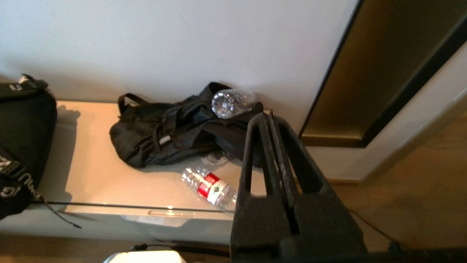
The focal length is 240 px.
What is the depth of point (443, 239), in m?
1.626
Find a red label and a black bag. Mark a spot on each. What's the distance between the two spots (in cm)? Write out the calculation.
Red label: pixel (211, 178), depth ≈ 63.7 cm
Black bag: pixel (162, 132), depth ≈ 70.2 cm
Offset in the image plane ≈ 19.7 cm
Depth offset = 70.2 - 63.7 = 6.5 cm
Distance = √(offset in the image plane² + depth offset²) = √(19.7² + 6.5²) = 20.7 cm
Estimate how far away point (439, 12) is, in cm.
60.1
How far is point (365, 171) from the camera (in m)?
1.636
